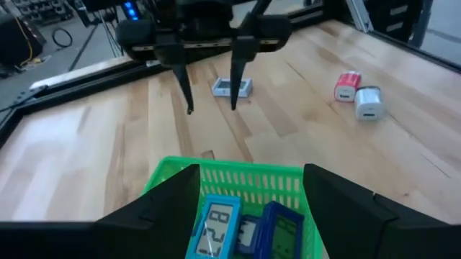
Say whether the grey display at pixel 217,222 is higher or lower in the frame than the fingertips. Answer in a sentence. The grey display at pixel 217,222 is lower in the frame.
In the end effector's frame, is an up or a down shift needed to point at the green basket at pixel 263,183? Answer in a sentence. In the end effector's frame, the vertical direction toward the green basket at pixel 263,183 is down.
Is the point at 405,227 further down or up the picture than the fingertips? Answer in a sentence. The point at 405,227 is further down in the picture.
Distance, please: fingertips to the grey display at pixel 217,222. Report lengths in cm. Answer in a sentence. The straight-line distance between the gripper tips and the grey display at pixel 217,222 is 11.0 cm.
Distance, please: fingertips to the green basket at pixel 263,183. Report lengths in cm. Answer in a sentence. The straight-line distance between the gripper tips and the green basket at pixel 263,183 is 10.3 cm.
